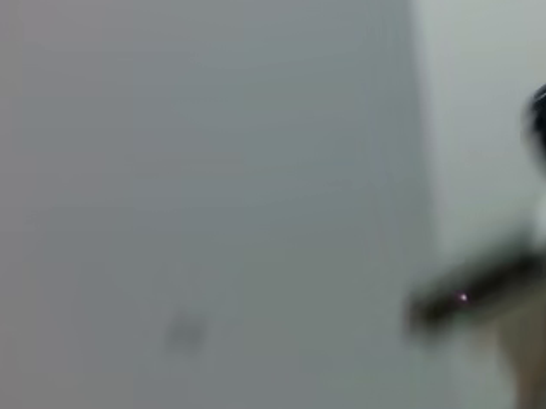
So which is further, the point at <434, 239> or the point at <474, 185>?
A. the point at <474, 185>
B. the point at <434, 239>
A.
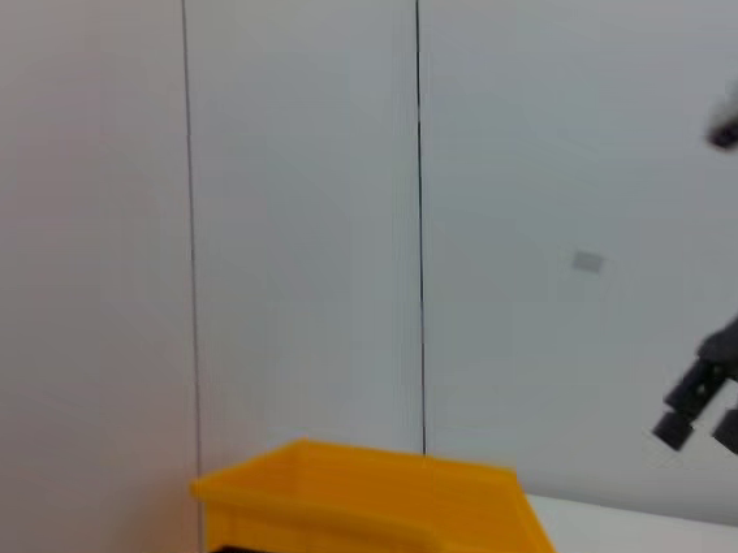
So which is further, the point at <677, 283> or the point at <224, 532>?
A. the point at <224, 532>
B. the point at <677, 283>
B.
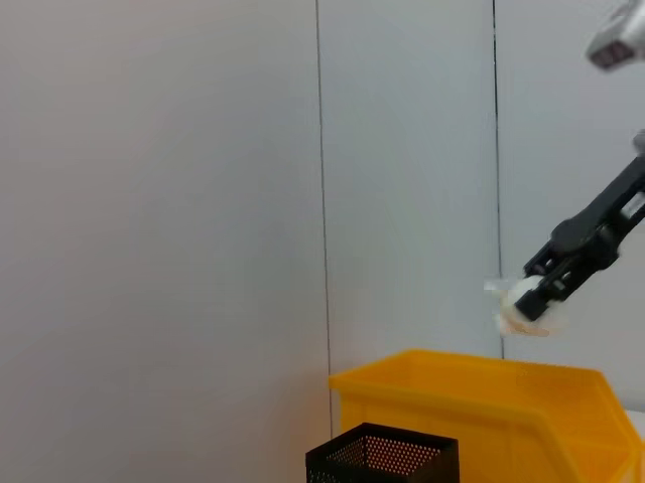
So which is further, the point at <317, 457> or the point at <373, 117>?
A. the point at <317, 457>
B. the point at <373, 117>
B.
